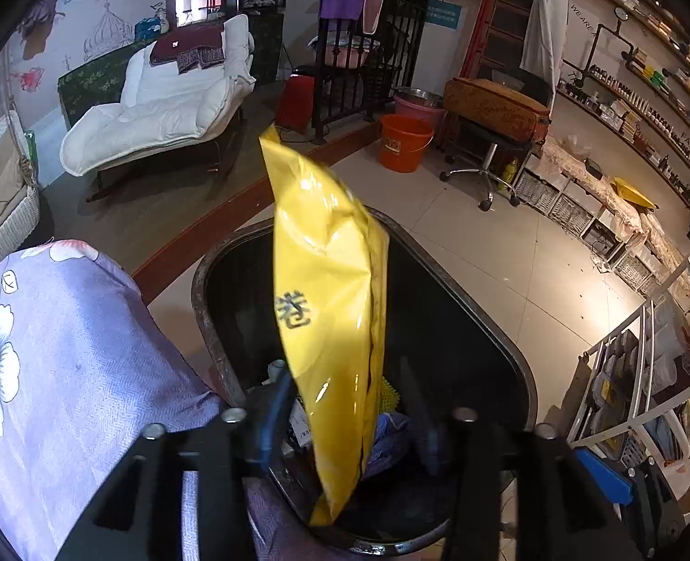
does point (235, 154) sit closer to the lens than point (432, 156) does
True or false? true
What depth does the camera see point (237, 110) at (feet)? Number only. 4.0
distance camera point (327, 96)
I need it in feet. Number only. 3.8
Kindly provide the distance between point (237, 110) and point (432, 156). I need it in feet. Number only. 3.9
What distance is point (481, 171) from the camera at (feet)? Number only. 4.5
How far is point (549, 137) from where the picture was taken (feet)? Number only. 4.1
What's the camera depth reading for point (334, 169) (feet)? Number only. 4.6
